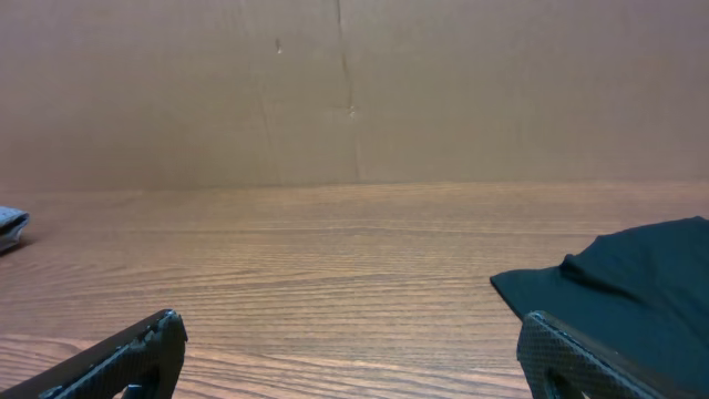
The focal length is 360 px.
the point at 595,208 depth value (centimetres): 49.4
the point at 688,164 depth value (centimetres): 54.8
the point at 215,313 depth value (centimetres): 37.7
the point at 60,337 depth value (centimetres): 36.7
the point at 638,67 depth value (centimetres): 49.8
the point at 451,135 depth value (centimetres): 58.3
